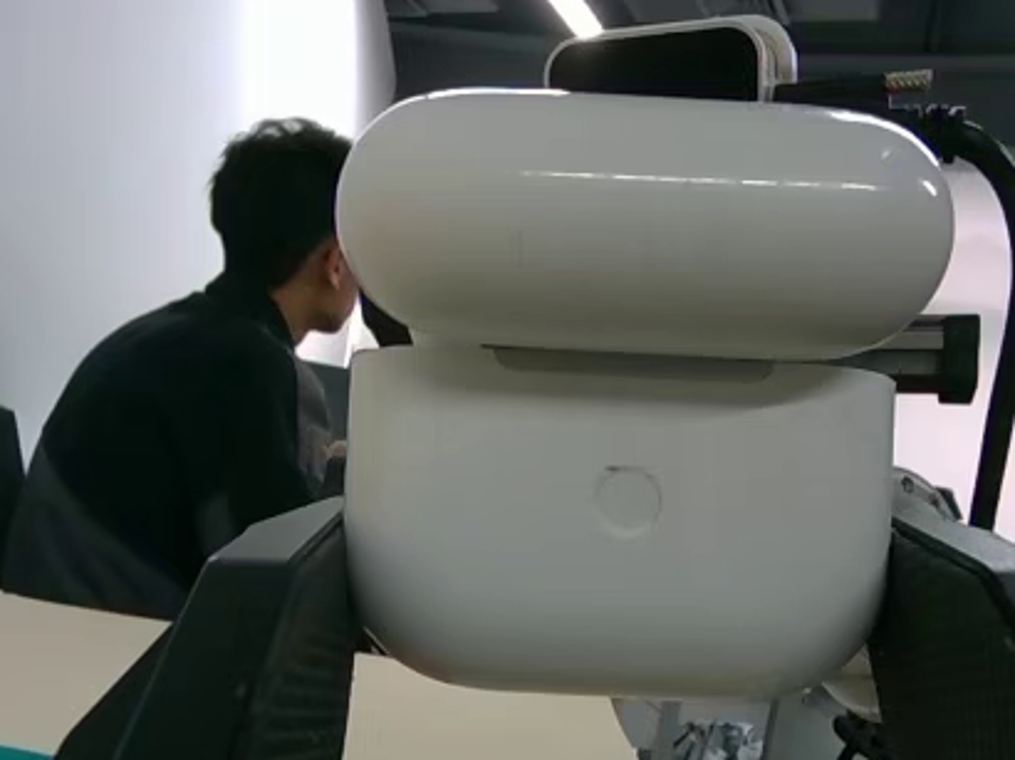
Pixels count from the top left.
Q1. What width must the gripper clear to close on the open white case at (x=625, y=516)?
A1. roughly 5.0 cm

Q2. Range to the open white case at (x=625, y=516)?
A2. Maybe 8.7 cm.

